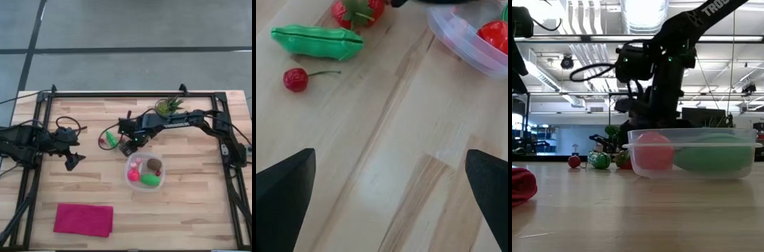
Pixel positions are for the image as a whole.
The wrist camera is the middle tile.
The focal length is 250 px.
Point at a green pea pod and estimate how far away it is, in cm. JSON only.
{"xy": [317, 41], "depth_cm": 25.3}
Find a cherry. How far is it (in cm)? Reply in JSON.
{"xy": [296, 79], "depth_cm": 24.6}
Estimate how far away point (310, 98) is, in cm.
25.8
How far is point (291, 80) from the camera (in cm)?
24.6
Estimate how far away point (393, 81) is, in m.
0.282
